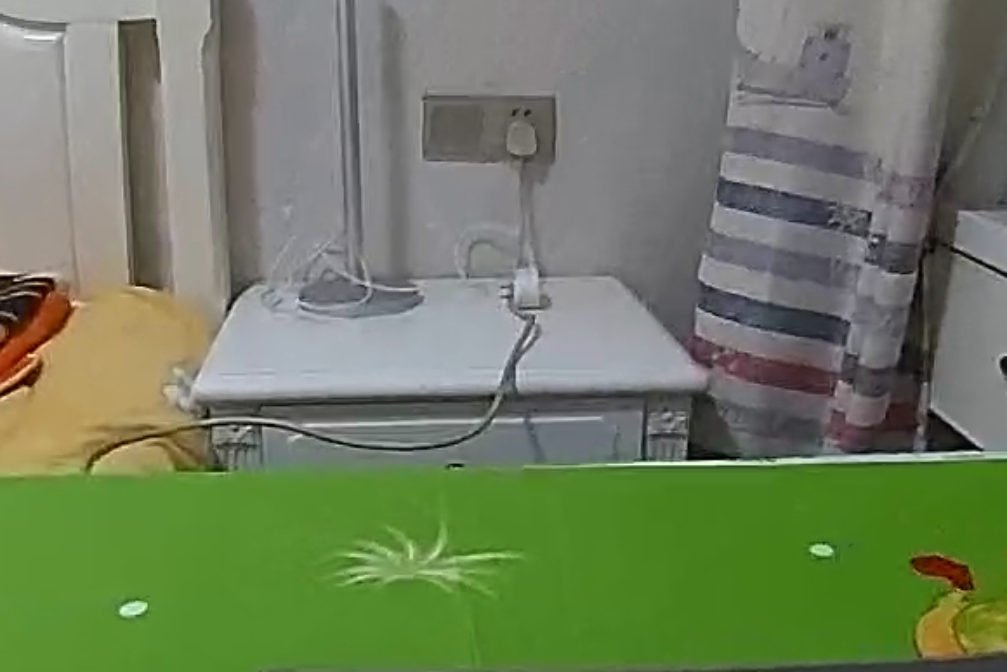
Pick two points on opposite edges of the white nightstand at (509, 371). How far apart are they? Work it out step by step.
Actual size: about 52.3 cm
Endpoints: (198, 376), (700, 369)
Size in pixels = sqrt((700 - 198)^2 + (376 - 369)^2) = 502 px
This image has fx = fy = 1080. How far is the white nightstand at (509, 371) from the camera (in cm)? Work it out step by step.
Distance from the camera = focal length * actual size / size in pixels = 1080 * 52.3 / 502 = 112.5 cm
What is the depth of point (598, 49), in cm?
131.5
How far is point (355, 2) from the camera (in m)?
1.282
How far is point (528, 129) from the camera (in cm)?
135.4
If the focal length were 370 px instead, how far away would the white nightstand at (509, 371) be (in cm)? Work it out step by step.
Distance from the camera = focal length * actual size / size in pixels = 370 * 52.3 / 502 = 38.5 cm
